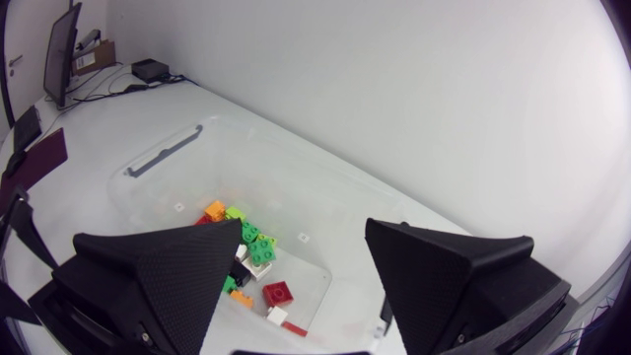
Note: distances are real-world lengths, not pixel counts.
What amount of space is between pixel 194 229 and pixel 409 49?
1.566 feet

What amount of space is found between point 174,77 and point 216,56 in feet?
0.87

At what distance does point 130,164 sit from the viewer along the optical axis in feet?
0.60

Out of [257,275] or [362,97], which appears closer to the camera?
[257,275]

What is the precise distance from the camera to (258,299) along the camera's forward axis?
27.0 cm

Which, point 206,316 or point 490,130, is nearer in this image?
point 206,316

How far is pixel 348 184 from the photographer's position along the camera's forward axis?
10.01 inches

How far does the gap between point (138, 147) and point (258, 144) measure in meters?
0.39

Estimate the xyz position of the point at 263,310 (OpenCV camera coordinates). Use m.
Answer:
(-0.059, 0.198, 0.260)

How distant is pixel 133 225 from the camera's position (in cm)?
14.8

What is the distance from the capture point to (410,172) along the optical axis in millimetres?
510

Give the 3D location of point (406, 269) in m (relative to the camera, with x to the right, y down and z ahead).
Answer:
(0.035, 0.036, 0.067)

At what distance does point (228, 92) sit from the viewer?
2.340 feet

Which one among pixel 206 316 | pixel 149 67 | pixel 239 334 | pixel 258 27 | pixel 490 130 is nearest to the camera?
pixel 206 316

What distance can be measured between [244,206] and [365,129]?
340 mm

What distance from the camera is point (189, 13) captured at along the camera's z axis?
0.63 meters

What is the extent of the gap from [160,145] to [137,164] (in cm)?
3.7

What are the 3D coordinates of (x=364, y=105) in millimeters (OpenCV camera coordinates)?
(134, -142, 497)

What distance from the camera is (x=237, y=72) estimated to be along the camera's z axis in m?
0.65

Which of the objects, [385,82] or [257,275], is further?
[385,82]

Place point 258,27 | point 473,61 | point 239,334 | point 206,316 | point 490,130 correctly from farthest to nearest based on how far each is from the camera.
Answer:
point 258,27
point 490,130
point 473,61
point 239,334
point 206,316

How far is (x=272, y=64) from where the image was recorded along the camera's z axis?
57.2cm

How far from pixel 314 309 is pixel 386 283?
252 mm
